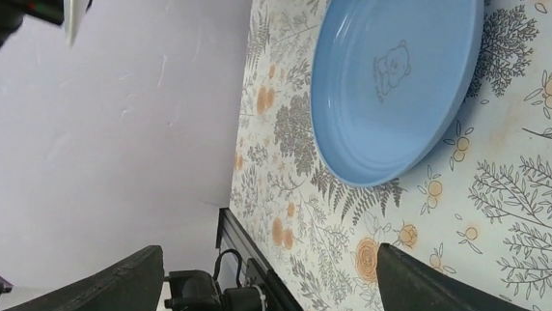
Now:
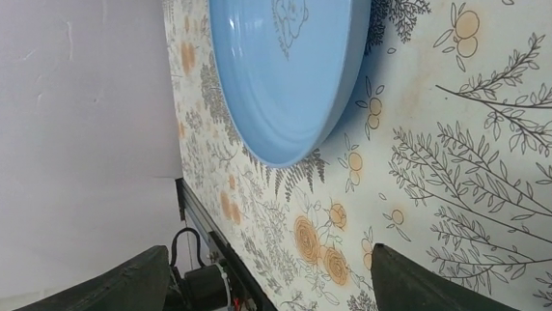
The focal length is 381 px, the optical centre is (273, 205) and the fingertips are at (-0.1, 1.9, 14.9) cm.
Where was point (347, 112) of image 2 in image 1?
[436, 147]
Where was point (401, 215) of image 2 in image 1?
[475, 232]
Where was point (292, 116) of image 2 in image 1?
[380, 149]
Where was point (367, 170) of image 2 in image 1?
[446, 195]
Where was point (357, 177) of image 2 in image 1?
[435, 201]
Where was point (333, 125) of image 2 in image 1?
[423, 156]
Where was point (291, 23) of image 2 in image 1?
[392, 76]
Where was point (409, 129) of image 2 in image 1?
[493, 162]
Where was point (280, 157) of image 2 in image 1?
[363, 180]
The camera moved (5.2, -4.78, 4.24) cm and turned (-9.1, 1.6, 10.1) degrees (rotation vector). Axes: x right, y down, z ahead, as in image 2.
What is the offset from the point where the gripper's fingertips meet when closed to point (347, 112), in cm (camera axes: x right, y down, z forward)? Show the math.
Same point in image 1: (436, 147)
Lens distortion: small
Corrected for the turn = (436, 147) rotated by (9.1, -1.6, -10.1) degrees = (412, 56)
Disparity in x = 412 − 347 = 65 px
Pixels from centre = 412 − 273 = 139 px
Depth = (focal length × move right − pixels from centre × move ahead) / disparity = (381 × 5.2 − 139 × 4.24) / 65 = (1981.2 − 589.36) / 65 = 1391.84 / 65 = 21.4 cm
Right of the camera = (x − centre x) × depth / focal length = (347 − 273) × 21.4 / 381 = 4.2 cm
Down from the camera = (y − centre y) × depth / focal length = (112 − 205) × 21.4 / 381 = -5.2 cm
Offset = (right, down, depth) − fingertips = (4.2, -5.2, 21.4) − (-0.1, 1.9, 14.9) = (4.3, -7.1, 6.5) cm
Between the fingers? no
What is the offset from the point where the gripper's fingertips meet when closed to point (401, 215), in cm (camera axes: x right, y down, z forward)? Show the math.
Same point in image 1: (475, 232)
Lens distortion: small
Corrected for the turn = (475, 232) rotated by (9.1, -1.6, -10.1) degrees = (460, 137)
Disparity in y = 137 − 215 = -78 px
Pixels from centre = 137 − 205 = -68 px
Depth = (focal length × move down − pixels from centre × move ahead) / disparity = (381 × (-4.78) − (-68) × 4.24) / (-78) = (-1821.18 − (-288.32)) / (-78) = -1532.86 / (-78) = 19.7 cm
Right of the camera = (x − centre x) × depth / focal length = (401 − 273) × 19.7 / 381 = 6.6 cm
Down from the camera = (y − centre y) × depth / focal length = (215 − 205) × 19.7 / 381 = 0.5 cm
Offset = (right, down, depth) − fingertips = (6.6, 0.5, 19.7) − (-0.1, 1.9, 14.9) = (6.7, -1.4, 4.8) cm
Between the fingers? no
